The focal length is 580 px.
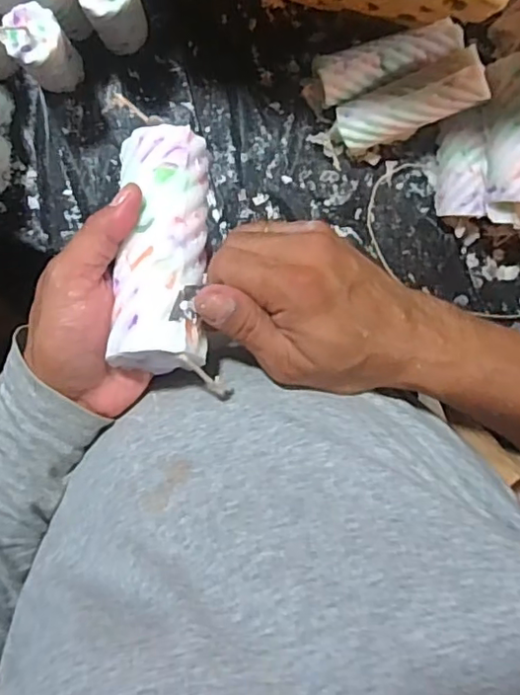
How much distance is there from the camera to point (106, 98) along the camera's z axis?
0.589 metres

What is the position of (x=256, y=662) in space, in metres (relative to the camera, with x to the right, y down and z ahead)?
(-0.004, 0.108, 0.228)

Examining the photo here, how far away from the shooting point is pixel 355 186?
0.640 meters

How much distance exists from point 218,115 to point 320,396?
40.1 cm

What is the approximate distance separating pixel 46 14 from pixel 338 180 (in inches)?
13.48

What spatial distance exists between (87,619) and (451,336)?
0.758 feet

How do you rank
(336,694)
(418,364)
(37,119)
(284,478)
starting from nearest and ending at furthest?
(336,694), (284,478), (418,364), (37,119)

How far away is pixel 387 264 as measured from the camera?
2.165 feet

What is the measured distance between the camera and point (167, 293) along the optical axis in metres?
0.295

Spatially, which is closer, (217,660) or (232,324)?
(217,660)

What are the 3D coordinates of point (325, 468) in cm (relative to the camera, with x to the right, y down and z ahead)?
(2.7, 5.3, 29.3)

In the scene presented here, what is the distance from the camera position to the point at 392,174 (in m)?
0.641

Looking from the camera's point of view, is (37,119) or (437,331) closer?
(437,331)

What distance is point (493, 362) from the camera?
13.78 inches

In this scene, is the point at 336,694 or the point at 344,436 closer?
the point at 336,694

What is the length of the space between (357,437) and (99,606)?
0.467 feet

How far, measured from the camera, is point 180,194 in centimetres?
31.4

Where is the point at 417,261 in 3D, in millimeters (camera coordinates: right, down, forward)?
(166, -100, 664)

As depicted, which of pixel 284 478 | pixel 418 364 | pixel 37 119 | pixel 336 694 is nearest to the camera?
pixel 336 694

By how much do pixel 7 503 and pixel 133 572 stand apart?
0.098m

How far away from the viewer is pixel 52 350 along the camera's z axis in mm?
291

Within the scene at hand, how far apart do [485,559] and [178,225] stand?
0.657ft

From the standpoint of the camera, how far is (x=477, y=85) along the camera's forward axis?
0.537 m
